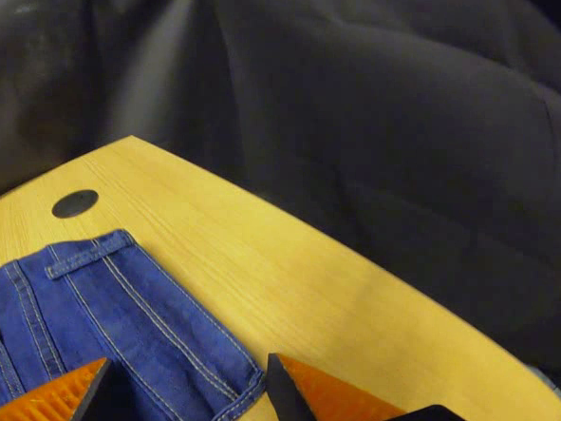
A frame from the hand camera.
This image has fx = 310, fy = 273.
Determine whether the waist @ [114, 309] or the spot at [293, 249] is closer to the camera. the waist @ [114, 309]
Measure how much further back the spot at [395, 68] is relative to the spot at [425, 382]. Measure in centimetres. 34 centimetres
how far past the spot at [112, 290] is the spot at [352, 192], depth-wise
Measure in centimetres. 46 centimetres
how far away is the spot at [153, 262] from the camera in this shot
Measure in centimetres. 20 centimetres
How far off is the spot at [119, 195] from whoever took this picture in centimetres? 29 centimetres
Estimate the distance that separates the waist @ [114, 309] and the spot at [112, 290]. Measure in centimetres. 2 centimetres
